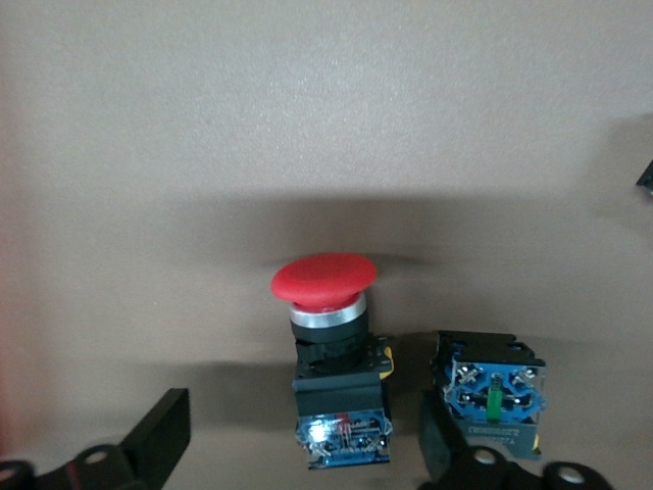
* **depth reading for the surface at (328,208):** 158 mm
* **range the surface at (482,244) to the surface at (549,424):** 88 mm
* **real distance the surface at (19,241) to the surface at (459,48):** 193 mm
